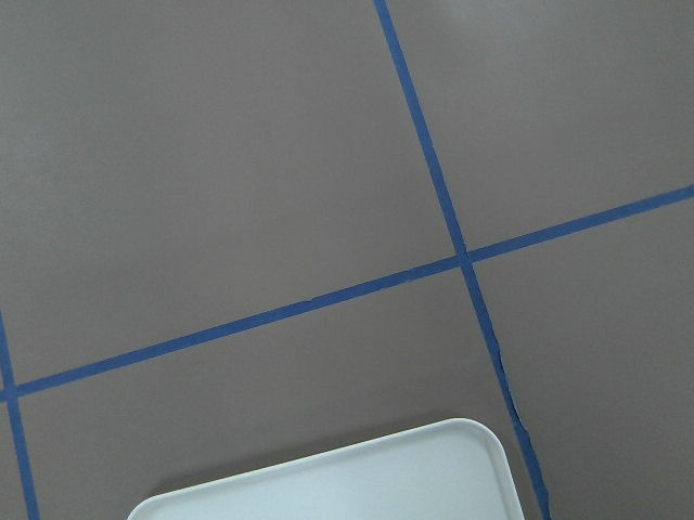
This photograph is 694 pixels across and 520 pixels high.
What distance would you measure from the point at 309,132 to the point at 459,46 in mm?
153

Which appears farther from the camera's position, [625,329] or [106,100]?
[106,100]

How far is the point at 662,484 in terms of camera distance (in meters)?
0.387

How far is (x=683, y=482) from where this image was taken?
0.386 meters

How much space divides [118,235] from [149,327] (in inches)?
3.40

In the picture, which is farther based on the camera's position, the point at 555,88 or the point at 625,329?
the point at 555,88

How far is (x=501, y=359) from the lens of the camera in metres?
0.406

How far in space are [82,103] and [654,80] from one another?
50.6 centimetres

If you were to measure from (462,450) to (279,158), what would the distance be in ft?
0.939

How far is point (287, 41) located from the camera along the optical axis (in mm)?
456

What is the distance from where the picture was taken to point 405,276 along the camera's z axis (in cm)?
42.1

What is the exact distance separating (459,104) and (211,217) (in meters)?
0.236

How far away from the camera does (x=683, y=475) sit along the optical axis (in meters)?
0.386

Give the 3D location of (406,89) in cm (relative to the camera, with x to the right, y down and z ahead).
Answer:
(5.1, -15.2, 44.3)

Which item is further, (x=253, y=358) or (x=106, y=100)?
(x=106, y=100)

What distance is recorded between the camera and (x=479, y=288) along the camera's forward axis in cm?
41.6

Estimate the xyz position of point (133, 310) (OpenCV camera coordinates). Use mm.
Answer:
(-183, 41, 433)

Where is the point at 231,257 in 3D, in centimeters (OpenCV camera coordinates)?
(-10.0, -0.5, 43.4)

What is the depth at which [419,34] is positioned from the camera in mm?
449

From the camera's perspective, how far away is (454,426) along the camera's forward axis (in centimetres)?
39.8

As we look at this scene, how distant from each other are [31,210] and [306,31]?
295 mm
